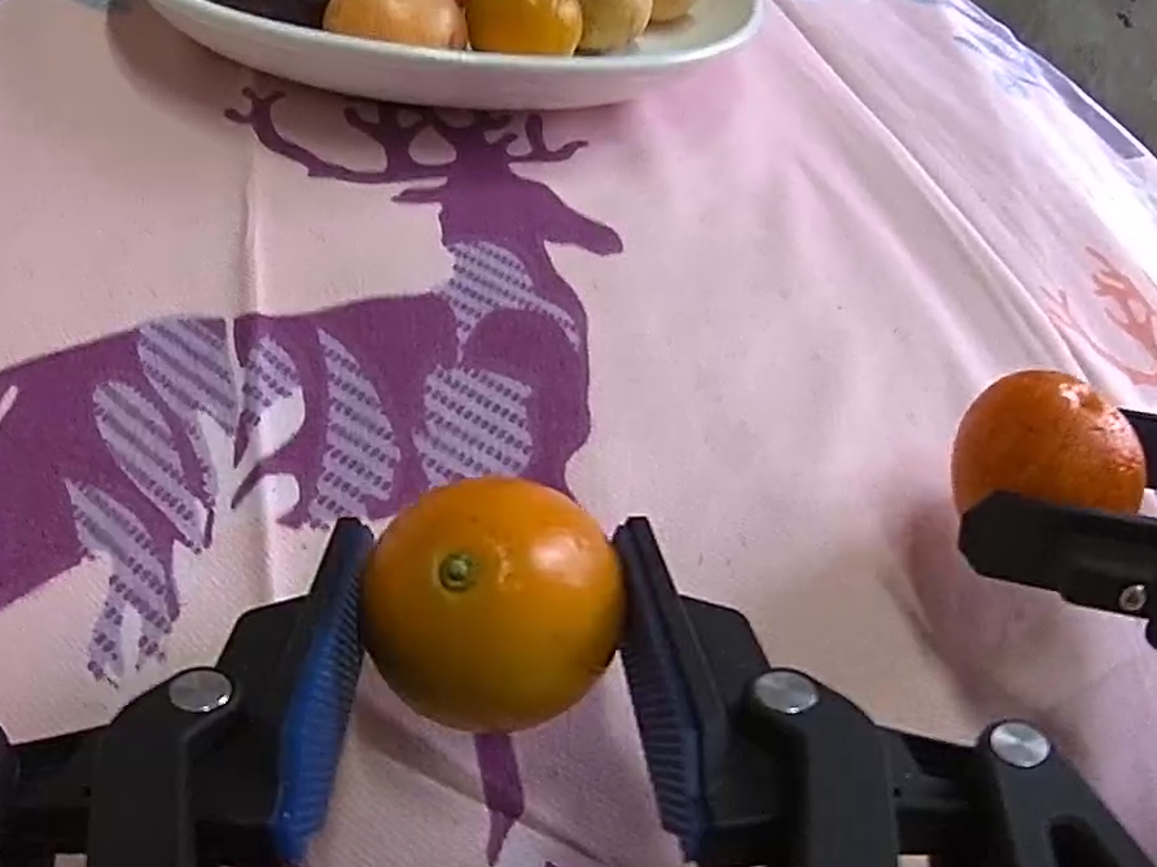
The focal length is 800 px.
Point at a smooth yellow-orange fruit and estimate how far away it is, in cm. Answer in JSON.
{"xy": [490, 582], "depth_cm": 9.6}
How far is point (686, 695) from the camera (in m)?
0.08
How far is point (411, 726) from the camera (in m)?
0.13
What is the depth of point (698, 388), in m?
0.19
